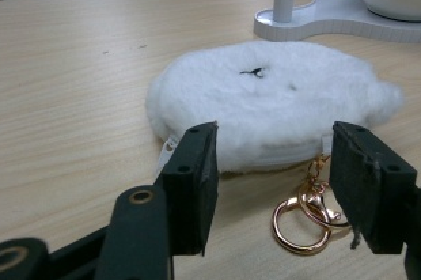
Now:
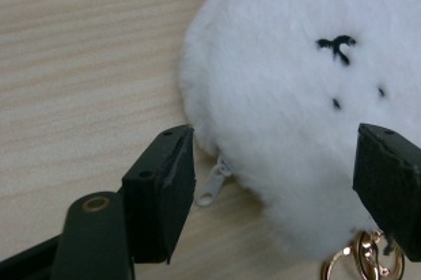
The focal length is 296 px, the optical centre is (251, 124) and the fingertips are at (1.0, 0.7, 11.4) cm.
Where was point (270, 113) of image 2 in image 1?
[204, 101]
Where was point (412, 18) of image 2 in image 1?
[306, 52]
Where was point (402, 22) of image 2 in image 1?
[299, 54]
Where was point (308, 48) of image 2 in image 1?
[231, 72]
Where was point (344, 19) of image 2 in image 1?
[255, 58]
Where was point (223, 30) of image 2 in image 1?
[171, 71]
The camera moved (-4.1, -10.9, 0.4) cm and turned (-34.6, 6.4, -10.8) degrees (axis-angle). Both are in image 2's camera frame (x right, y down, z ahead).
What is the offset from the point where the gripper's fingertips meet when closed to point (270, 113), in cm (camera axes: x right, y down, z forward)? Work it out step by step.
Same point in image 1: (204, 101)
Lens distortion: small
Without the rotation = (204, 101) rotated by (34.6, -6.4, 10.8) degrees = (177, -136)
Shift in y = -136 - 113 = -249 px
Pixels from centre = -136 - 124 = -260 px
Depth = (focal length * move down - pixels from centre * move ahead) / shift = (296 * (-10.9) - (-260) * 0.4) / (-249) = (-3226.4 - (-104)) / (-249) = -3122.4 / (-249) = 12.5 cm
Right of the camera = (x - centre x) * depth / focal length = (270 - 251) * 12.5 / 296 = 0.8 cm
Down from the camera = (y - centre y) * depth / focal length = (113 - 124) * 12.5 / 296 = -0.5 cm
Offset = (right, down, depth) - fingertips = (0.8, -0.5, 12.5) - (1.0, 0.7, 11.4) = (-0.2, -1.2, 1.1) cm
Between the fingers? no
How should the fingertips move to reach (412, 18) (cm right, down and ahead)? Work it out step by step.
Same point in image 1: (306, 52)
Lens distortion: small
Without the rotation = (306, 52) rotated by (34.6, -6.4, 10.8) degrees = (327, -184)
Shift in y = -184 - 18 = -202 px
Pixels from centre = -184 - 124 = -308 px
Depth = (focal length * move down - pixels from centre * move ahead) / shift = (296 * (-10.9) - (-308) * 0.4) / (-202) = (-3226.4 - (-123.2)) / (-202) = -3103.2 / (-202) = 15.4 cm
Right of the camera: about 8.5 cm
Down from the camera: about -5.6 cm
Offset = (right, down, depth) - fingertips = (8.5, -5.6, 15.4) - (1.0, 0.7, 11.4) = (7.5, -6.3, 4.0) cm
Between the fingers? no
